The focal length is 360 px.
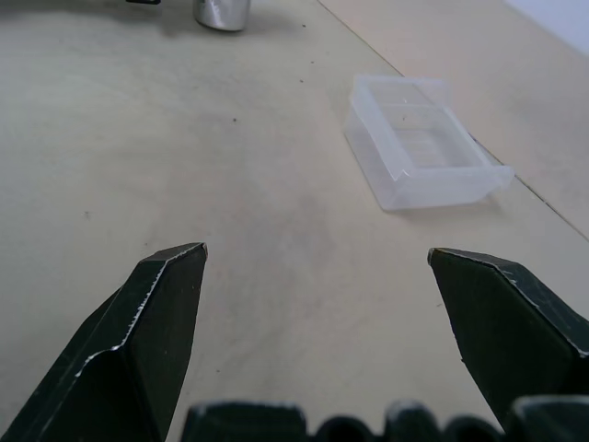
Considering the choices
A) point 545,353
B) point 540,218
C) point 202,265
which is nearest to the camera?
point 545,353

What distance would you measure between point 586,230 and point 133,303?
14.26 inches

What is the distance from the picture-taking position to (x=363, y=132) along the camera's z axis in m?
0.26

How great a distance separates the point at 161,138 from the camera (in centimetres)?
24.5

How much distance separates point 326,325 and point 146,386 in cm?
13.6

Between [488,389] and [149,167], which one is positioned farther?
[149,167]

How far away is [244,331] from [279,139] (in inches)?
5.85

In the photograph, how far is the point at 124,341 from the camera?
0.06 metres

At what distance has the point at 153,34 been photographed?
1.027 feet

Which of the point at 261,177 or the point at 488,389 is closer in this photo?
the point at 488,389

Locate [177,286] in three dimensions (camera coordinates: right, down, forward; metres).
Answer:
(-0.024, 0.015, 0.079)

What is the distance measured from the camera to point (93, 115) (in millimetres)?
243

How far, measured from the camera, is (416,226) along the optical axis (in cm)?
25.2

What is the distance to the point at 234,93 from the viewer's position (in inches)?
11.47

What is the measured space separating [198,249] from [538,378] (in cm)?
7.9

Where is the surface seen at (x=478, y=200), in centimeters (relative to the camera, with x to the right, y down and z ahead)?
(14.8, -1.5, 28.2)

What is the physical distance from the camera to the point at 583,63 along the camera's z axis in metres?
0.56

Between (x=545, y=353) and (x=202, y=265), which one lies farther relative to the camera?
(x=202, y=265)

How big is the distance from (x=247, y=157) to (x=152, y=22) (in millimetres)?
179

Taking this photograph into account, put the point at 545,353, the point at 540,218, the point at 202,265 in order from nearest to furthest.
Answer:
the point at 545,353 → the point at 202,265 → the point at 540,218

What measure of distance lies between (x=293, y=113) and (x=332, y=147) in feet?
0.15

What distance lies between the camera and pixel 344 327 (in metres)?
0.19

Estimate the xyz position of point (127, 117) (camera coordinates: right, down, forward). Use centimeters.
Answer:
(-11.1, -7.1, 24.9)
